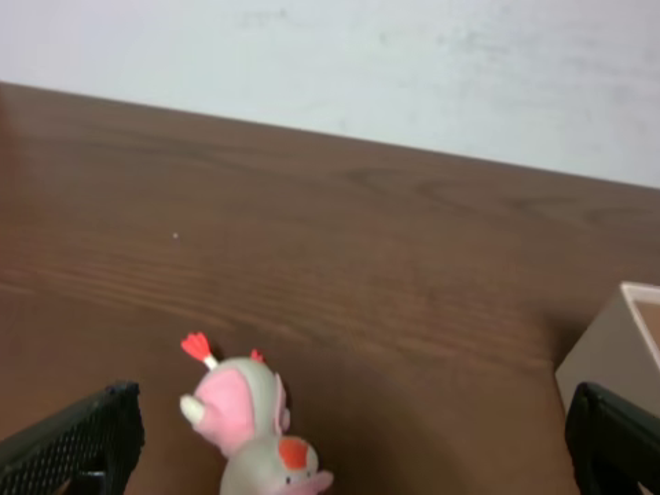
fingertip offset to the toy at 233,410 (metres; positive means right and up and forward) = (-0.063, -0.116, 0.111)
